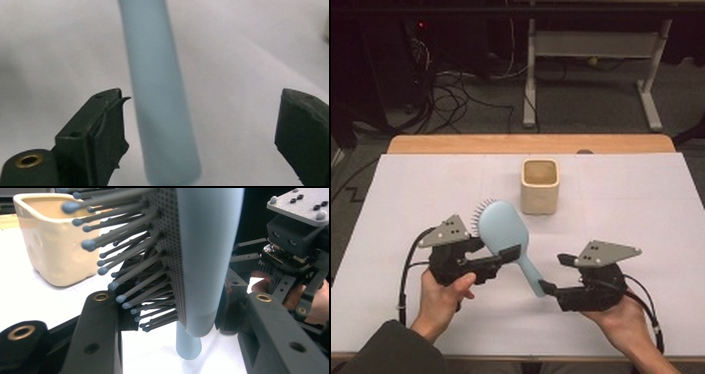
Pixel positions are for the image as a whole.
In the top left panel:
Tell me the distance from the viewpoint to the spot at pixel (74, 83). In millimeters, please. approx. 251 mm
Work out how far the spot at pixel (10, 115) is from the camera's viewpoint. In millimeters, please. approx. 235 mm
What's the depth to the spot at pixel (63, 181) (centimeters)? approx. 7 cm
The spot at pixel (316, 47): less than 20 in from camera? yes
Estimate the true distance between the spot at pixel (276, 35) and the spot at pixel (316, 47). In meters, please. approx. 0.04 m
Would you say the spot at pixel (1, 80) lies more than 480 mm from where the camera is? no
